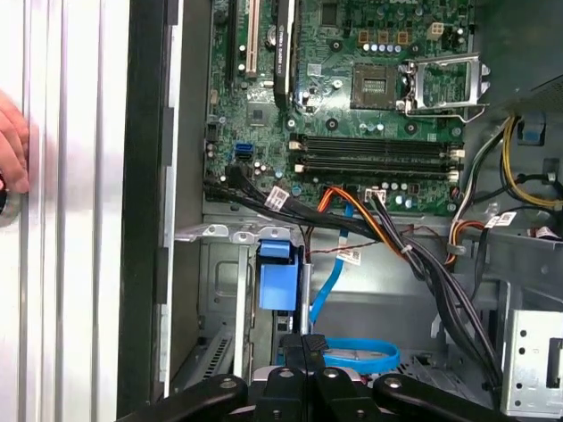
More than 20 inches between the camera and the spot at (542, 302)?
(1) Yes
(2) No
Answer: 2
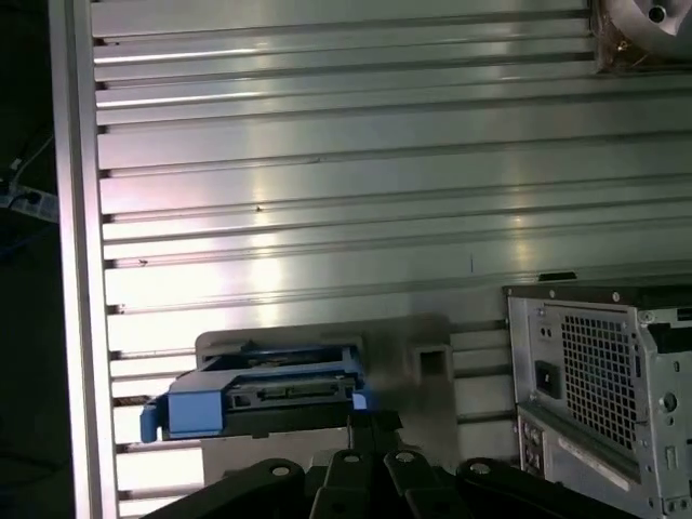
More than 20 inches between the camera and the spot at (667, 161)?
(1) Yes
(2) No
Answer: 2
